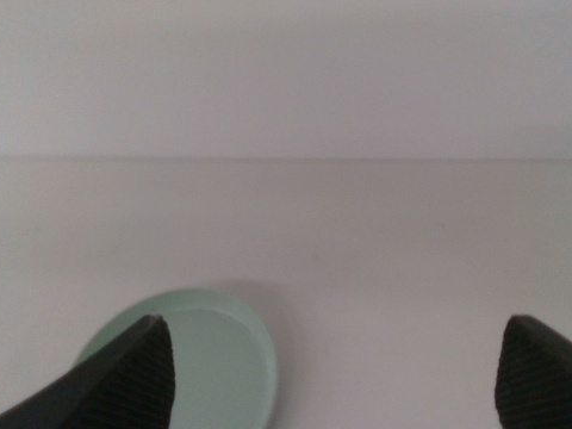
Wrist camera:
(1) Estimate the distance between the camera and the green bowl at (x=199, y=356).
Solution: ~500 millimetres.
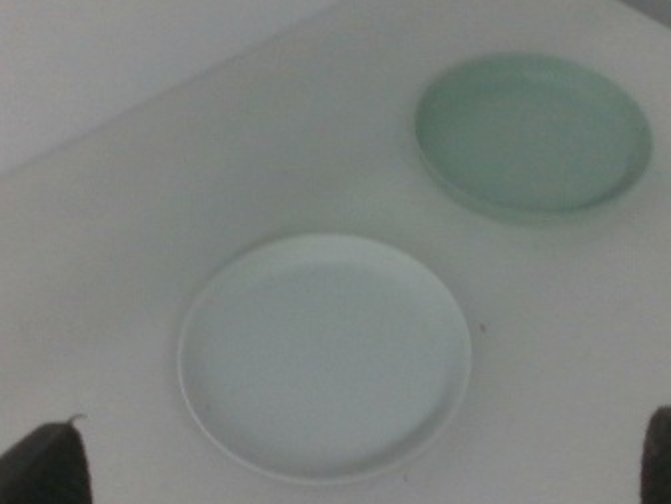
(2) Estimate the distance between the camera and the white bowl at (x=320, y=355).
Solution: ~614 millimetres.
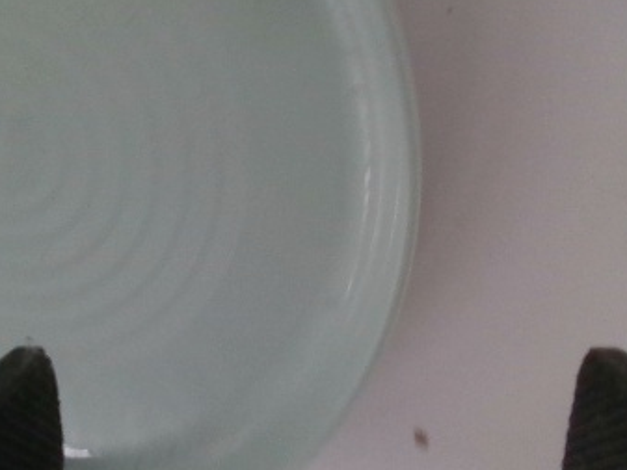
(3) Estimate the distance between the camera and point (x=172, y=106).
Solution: ~189 millimetres.
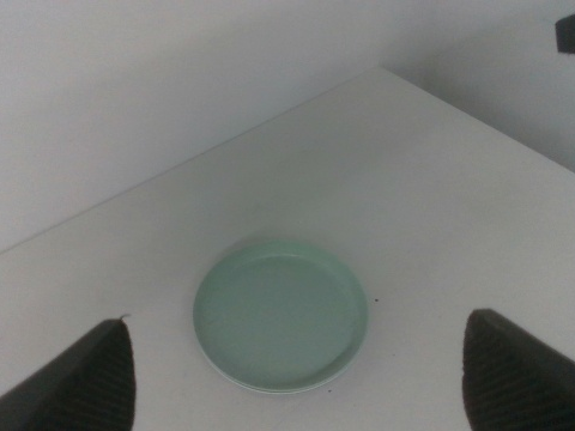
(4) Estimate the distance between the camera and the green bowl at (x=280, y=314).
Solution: ~617 millimetres.
